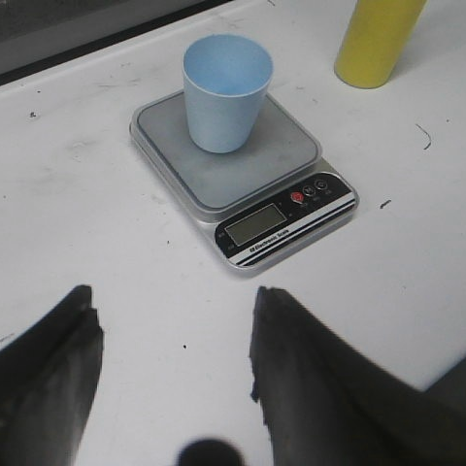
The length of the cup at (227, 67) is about 0.10 metres.
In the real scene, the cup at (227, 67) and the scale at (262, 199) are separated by 0.12 metres, point to point.
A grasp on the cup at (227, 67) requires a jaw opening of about 0.07 metres.
